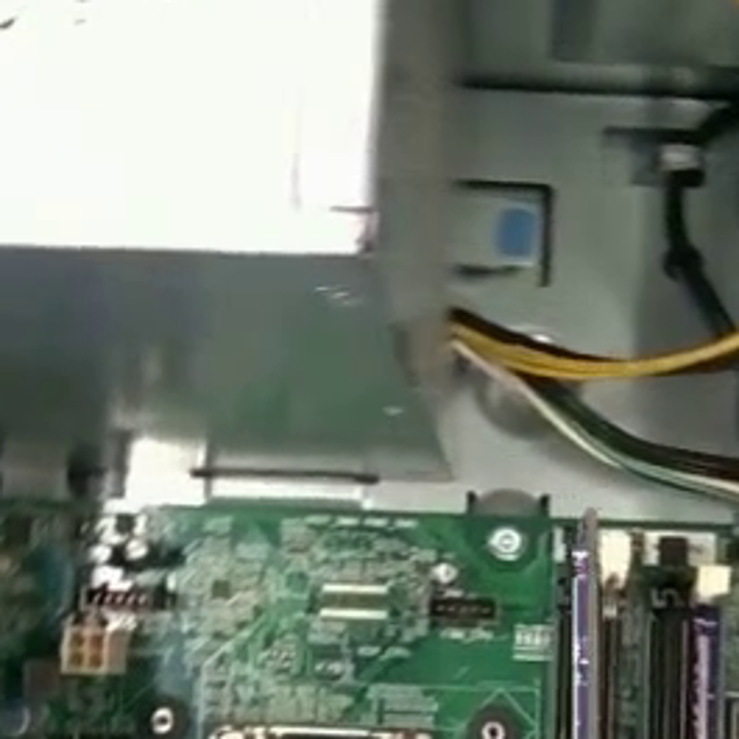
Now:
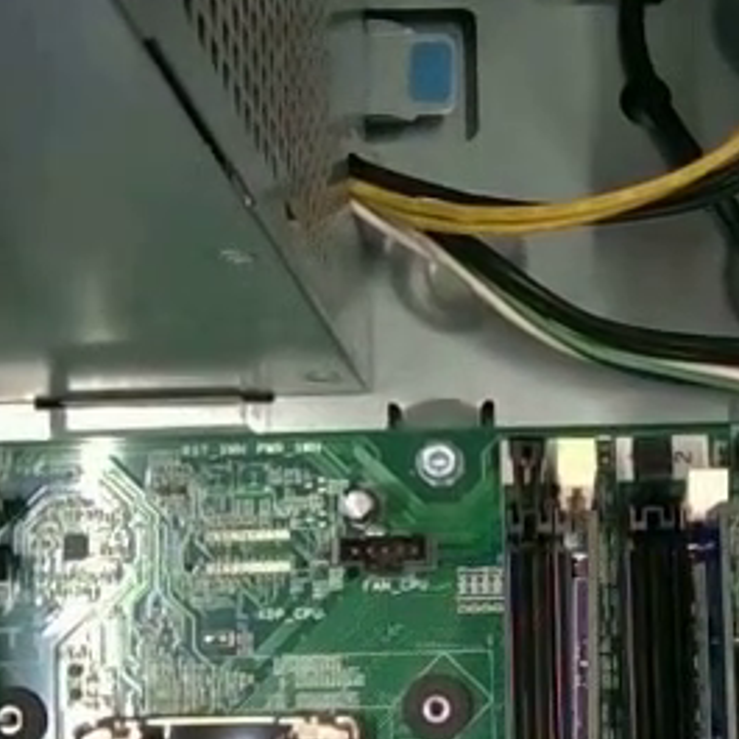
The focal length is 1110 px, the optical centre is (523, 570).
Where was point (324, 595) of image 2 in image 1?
[411, 639]
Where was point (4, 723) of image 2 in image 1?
[157, 723]
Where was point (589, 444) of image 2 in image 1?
[624, 536]
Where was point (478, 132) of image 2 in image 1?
[550, 281]
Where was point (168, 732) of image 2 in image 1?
[286, 737]
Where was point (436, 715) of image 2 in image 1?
[492, 737]
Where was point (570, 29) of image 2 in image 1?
[626, 204]
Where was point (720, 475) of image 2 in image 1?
[724, 571]
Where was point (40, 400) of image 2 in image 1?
[195, 471]
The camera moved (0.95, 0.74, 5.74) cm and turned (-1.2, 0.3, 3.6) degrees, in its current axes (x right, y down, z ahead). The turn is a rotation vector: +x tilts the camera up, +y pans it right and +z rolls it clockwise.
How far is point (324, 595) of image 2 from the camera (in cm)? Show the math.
In image 1: (411, 639)
Lens distortion: small
Corrected for the turn = (411, 639) rotated by (1.2, -0.3, -3.6) degrees = (409, 623)
Parallax in x = 409 - 324 = 85 px
Pixels from centre = 409 - 523 = -114 px
Depth = (focal length * move right - pixels from centre * move ahead) / parallax = (1110 * 0.95 - (-114) * 5.74) / 85 = (1054.5 - (-654.36)) / 85 = 1708.86 / 85 = 20.1 cm
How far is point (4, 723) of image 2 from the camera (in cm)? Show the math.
In image 1: (157, 723)
Lens distortion: small
Corrected for the turn = (157, 723) rotated by (1.2, -0.3, -3.6) degrees = (161, 722)
Parallax in x = 161 - 4 = 157 px
Pixels from centre = 161 - 523 = -362 px
Depth = (focal length * move right - pixels from centre * move ahead) / parallax = (1110 * 0.95 - (-362) * 5.74) / 157 = (1054.5 - (-2077.88)) / 157 = 3132.38 / 157 = 20.0 cm
